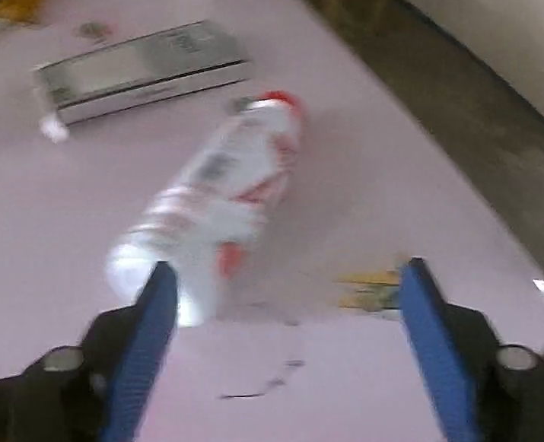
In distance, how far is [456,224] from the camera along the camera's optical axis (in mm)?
360

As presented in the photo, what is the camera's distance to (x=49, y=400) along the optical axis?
0.070m

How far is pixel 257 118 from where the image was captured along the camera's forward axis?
339mm

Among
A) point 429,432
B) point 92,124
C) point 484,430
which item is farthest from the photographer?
point 92,124

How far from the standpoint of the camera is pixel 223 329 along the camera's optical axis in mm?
286

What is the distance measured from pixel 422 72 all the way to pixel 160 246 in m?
1.293

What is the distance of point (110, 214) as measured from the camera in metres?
0.322

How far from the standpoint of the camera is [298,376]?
0.274 metres

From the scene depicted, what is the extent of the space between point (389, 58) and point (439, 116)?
274 mm

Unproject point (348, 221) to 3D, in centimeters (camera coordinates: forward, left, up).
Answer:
(34.8, -5.8, -0.1)

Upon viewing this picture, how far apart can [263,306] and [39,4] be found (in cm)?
43.5

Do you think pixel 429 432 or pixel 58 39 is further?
pixel 58 39

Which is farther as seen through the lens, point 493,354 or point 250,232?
point 250,232

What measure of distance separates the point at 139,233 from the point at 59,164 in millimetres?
138

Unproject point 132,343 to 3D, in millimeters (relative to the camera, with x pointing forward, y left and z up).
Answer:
(89, 28, -25)

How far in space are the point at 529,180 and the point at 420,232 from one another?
3.128 ft

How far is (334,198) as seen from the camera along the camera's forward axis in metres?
0.360

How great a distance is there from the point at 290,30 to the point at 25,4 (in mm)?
312

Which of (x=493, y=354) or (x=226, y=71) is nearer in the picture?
(x=493, y=354)

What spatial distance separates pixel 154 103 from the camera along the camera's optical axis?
0.396 meters

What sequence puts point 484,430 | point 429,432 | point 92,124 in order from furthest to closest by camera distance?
point 92,124 > point 429,432 > point 484,430

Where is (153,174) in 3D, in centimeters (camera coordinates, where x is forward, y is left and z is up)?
(35.0, 9.1, 3.4)

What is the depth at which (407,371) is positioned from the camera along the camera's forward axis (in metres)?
0.282
